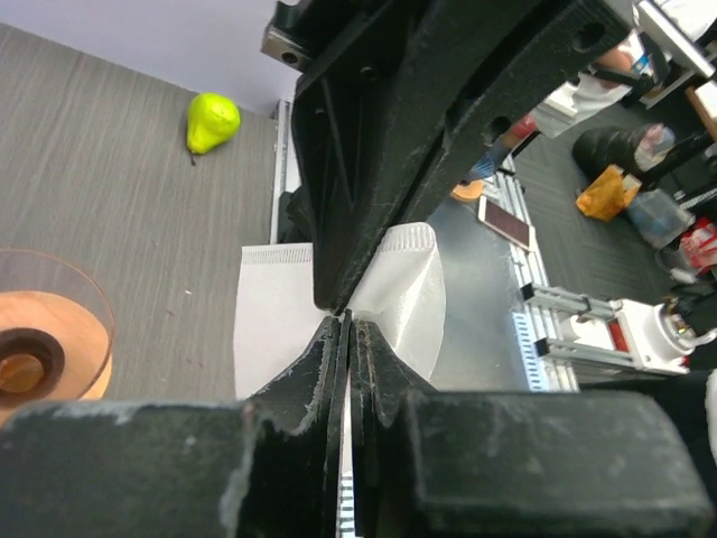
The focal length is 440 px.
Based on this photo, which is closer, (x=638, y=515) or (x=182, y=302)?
(x=638, y=515)

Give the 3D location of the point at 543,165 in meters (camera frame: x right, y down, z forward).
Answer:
(1.248, -0.717, 2.964)

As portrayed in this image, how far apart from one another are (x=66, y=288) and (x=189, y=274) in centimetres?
23.1

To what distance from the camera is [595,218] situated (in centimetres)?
295.4

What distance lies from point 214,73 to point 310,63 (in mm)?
642

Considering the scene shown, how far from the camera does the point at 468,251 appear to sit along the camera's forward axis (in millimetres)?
841

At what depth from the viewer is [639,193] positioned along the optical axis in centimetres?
306.1

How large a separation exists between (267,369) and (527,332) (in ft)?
2.403

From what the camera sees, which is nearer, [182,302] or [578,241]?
[182,302]

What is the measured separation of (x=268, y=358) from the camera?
16.9 cm

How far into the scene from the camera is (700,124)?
9.761ft

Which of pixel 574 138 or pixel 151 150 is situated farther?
pixel 574 138

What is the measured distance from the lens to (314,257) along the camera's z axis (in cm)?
16.4

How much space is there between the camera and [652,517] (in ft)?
0.096

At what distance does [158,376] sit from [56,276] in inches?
8.23

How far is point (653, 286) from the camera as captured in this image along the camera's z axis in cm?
293.7

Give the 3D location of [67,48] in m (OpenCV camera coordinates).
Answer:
(-0.420, -0.320, 0.626)

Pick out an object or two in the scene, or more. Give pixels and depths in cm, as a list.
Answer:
- filter (275,325): 16.9 cm
- dripper (34,351): 32.8 cm
